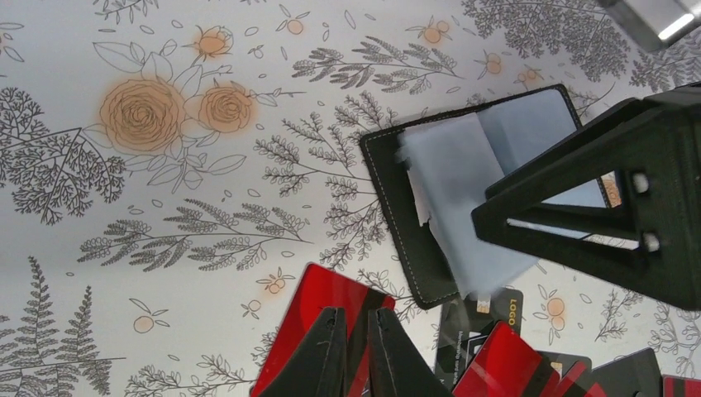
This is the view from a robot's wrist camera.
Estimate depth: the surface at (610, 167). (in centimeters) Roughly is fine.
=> about 12 cm
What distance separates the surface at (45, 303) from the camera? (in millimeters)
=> about 162 mm
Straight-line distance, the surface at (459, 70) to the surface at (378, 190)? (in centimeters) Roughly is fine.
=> about 10 cm
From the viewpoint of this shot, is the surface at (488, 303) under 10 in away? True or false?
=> true
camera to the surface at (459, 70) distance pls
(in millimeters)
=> about 234 mm
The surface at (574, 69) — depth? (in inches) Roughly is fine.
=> about 10 in
